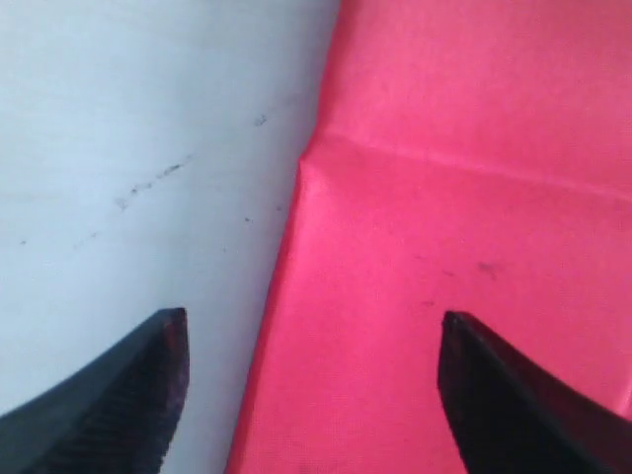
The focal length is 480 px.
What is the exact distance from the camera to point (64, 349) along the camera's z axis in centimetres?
16.1

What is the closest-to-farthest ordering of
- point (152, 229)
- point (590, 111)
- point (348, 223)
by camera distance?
point (152, 229) < point (348, 223) < point (590, 111)

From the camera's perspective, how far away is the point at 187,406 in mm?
179

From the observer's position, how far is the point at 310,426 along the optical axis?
198mm

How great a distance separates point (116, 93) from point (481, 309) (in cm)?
16.6

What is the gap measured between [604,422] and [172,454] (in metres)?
0.157

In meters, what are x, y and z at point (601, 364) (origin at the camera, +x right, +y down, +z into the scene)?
(0.142, 0.074, 0.242)

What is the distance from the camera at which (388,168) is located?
0.597ft

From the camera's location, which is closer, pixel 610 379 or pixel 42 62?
pixel 42 62

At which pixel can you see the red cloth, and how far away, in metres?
(445, 197), 0.192 metres

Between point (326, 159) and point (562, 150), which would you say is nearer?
point (326, 159)

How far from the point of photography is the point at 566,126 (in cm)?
20.3

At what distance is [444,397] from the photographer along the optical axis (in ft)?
0.379

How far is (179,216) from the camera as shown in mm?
162

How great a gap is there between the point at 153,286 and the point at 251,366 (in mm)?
49

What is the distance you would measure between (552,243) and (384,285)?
81 mm

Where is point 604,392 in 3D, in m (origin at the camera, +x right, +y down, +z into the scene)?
(0.146, 0.089, 0.247)

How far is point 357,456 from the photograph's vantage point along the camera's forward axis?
0.209 meters
